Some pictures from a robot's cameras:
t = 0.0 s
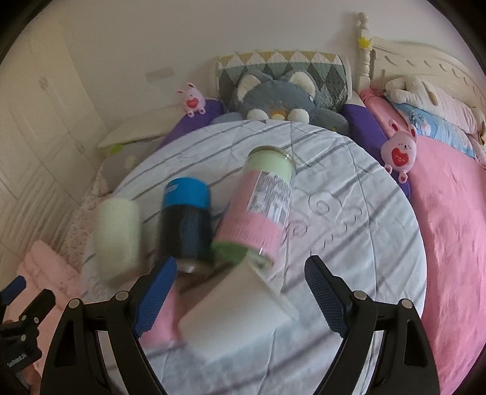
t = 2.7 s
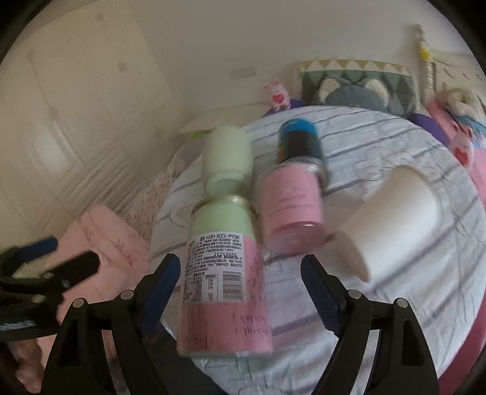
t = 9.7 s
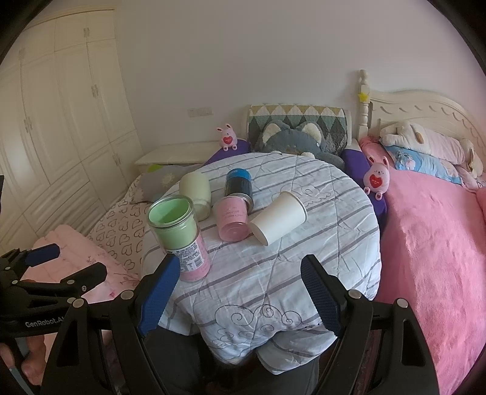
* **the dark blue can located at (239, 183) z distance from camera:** 40.3 centimeters
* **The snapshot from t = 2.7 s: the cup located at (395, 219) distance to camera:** 10.6 centimeters
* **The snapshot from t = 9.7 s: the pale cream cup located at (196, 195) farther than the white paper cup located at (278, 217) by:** 7.6 centimeters
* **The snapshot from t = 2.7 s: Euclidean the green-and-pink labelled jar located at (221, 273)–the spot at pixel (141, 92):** 202.0 centimeters
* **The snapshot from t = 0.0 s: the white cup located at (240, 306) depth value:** 12.6 centimeters
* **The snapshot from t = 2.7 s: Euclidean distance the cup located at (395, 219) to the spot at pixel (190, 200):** 26.6 centimeters
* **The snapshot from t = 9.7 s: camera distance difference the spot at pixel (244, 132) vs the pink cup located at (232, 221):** 90.4 centimeters
